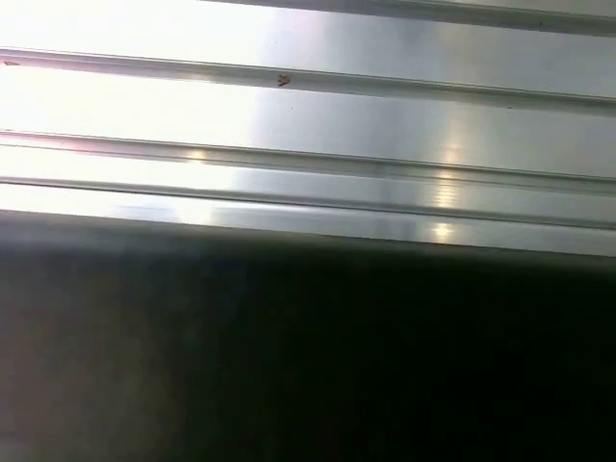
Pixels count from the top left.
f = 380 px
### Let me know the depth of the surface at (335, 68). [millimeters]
Approximately 186 millimeters

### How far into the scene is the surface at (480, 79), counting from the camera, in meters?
Approximately 0.186 meters

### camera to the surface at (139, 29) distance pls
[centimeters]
Approximately 18.4 centimeters

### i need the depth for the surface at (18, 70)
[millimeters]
Approximately 184 millimeters

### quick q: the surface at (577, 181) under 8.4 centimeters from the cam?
No

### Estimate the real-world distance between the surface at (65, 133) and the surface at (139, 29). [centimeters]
Approximately 6.2 centimeters

